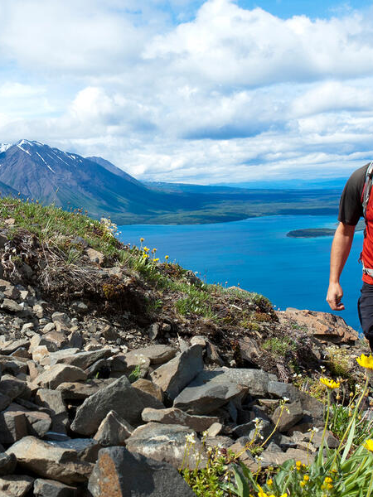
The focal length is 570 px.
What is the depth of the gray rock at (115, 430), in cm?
358.8
